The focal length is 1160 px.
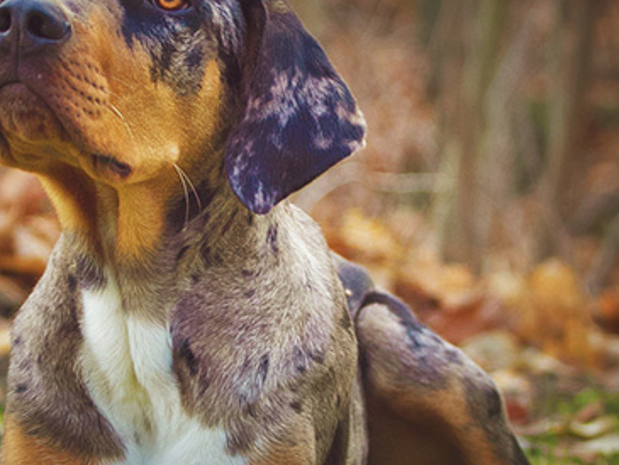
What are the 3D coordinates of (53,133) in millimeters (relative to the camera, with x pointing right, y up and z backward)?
(-459, 178, -2077)

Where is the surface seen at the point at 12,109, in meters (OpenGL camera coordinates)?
(-0.53, 0.22, -2.07)

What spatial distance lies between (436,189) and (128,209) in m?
5.89

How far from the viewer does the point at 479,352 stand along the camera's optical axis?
5458 mm

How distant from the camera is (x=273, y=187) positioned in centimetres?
219

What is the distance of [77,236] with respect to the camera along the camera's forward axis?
239 centimetres

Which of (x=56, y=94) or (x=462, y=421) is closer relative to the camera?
(x=56, y=94)

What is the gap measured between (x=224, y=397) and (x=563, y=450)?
86.6 inches

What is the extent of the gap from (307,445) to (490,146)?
6630mm

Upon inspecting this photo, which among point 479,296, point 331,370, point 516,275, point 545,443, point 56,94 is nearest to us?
point 56,94

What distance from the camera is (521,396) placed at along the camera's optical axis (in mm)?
4922

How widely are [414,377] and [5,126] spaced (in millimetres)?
1106

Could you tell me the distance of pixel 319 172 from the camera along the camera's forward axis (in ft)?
7.35

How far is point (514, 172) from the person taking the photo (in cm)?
1237

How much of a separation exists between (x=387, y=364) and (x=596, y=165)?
11.5 meters

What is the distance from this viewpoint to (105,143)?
207 centimetres

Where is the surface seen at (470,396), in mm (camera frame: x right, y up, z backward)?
(369, -375, -2673)

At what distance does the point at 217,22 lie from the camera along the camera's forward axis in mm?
2294

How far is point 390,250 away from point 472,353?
1363mm

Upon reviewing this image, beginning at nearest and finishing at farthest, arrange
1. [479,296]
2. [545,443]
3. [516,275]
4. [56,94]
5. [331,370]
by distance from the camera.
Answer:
[56,94] → [331,370] → [545,443] → [479,296] → [516,275]

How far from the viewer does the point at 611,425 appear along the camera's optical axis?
4.39 m

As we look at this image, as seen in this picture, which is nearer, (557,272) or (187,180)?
(187,180)

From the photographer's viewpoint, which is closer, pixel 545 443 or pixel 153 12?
pixel 153 12
